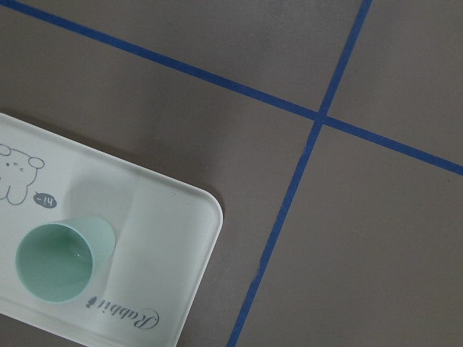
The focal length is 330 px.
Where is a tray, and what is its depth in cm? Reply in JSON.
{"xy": [166, 220], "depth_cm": 39.0}
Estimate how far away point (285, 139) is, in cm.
38.3
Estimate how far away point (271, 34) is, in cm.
37.4
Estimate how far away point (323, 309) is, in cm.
39.9
